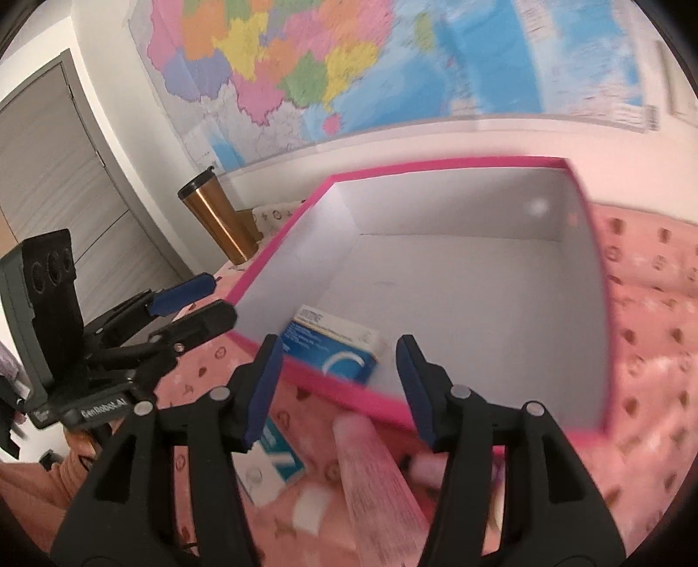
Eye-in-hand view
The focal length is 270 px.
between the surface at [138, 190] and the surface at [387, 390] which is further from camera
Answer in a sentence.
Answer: Between the surface at [387, 390] and the surface at [138, 190], the one that lies farther from the camera is the surface at [138, 190].
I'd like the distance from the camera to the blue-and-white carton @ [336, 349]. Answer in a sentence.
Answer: From the lens, the blue-and-white carton @ [336, 349] is about 24.3 cm away.
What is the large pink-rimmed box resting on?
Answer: A pink patterned cloth.
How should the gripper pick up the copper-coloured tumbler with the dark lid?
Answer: Grip it firmly around the middle of its body and keep it upright while lifting.
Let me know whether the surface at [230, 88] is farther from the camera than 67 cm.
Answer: No
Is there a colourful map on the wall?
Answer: Yes, there is.
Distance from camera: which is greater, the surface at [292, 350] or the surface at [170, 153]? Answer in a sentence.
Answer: Seen from the camera, of the surface at [292, 350] and the surface at [170, 153] the further one is the surface at [170, 153].
